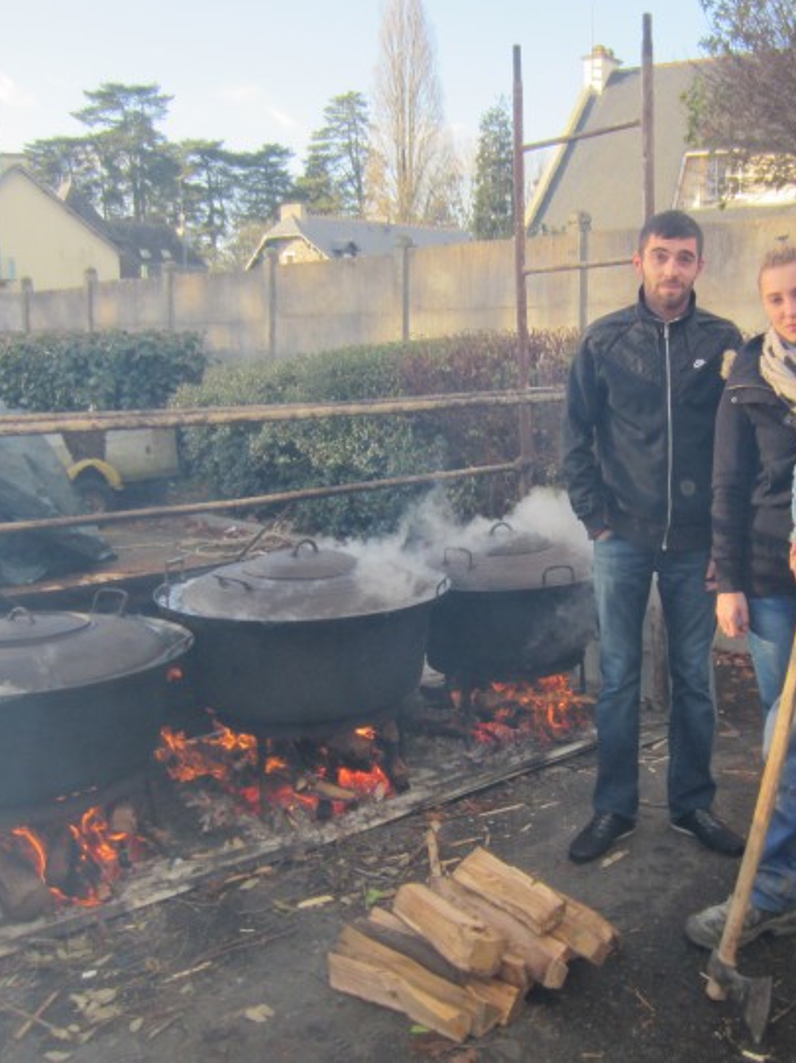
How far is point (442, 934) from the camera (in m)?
2.866
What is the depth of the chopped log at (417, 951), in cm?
292.2
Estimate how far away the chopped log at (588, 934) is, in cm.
304.5
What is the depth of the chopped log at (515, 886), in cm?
312.3
